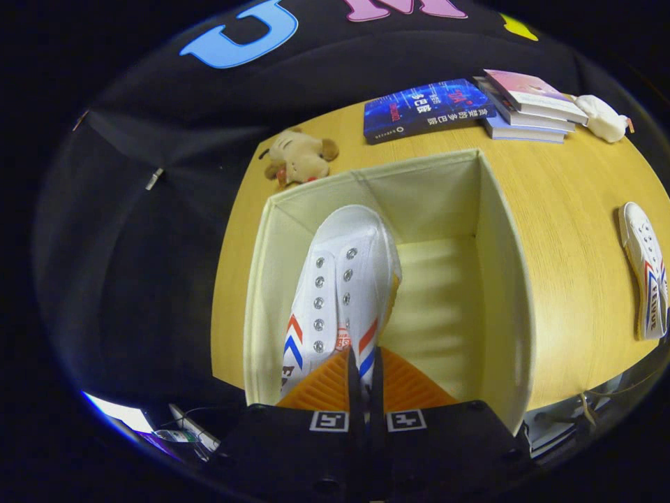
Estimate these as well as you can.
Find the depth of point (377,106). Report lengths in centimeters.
Estimated at 42 cm.
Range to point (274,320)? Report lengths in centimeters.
Somewhere near 19 cm.
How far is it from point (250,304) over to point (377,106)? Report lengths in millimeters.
I get 517 mm.
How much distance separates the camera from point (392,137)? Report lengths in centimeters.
Close to 39 cm.
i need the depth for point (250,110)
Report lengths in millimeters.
Depth: 618 mm.
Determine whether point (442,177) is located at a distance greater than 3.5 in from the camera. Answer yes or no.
yes
